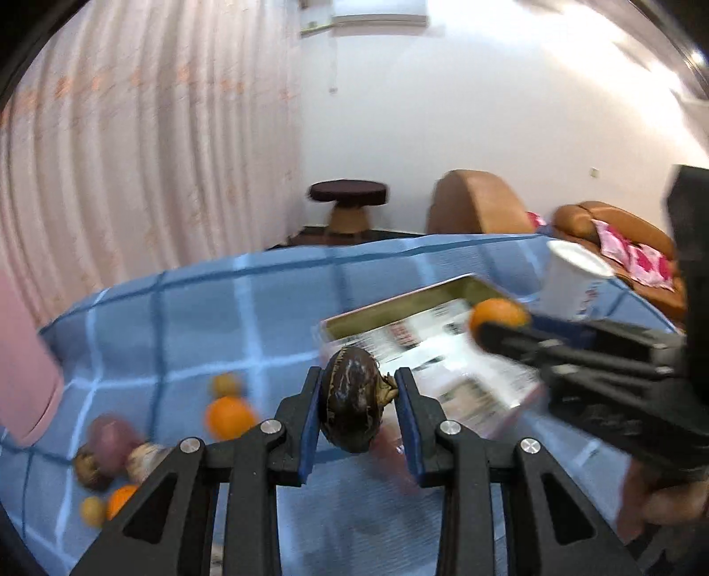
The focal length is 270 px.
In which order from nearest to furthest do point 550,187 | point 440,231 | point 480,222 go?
point 480,222 → point 440,231 → point 550,187

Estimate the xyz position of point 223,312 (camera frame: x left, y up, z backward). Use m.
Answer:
(0.138, -0.008, -0.259)

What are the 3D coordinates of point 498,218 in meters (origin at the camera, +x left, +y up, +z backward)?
(-0.632, 0.386, -1.056)

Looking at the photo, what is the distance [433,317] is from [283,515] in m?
0.245

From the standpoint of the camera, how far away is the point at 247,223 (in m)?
1.636

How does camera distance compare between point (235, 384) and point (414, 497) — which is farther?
point (235, 384)

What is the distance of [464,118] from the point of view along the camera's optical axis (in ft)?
5.953

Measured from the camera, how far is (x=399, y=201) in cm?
239.6

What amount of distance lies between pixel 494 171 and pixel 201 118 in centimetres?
231.1

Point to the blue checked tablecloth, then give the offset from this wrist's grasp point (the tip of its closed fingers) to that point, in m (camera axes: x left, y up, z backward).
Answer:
(200, 319), offset (0.163, 0.020, -0.120)

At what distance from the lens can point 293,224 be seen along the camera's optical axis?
2.348 metres

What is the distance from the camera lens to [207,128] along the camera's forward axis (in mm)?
1002

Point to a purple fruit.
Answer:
(111, 441)

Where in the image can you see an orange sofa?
[633, 228]

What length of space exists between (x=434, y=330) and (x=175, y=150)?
1.280m

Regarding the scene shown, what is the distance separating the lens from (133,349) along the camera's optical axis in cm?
21.8

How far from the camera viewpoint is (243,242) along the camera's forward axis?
1.654 meters

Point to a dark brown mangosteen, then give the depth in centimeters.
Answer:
[352, 399], 9.7 centimeters

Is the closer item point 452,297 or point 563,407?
point 563,407

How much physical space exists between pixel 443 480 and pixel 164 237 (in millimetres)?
1331

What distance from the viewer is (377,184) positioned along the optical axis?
1.991m
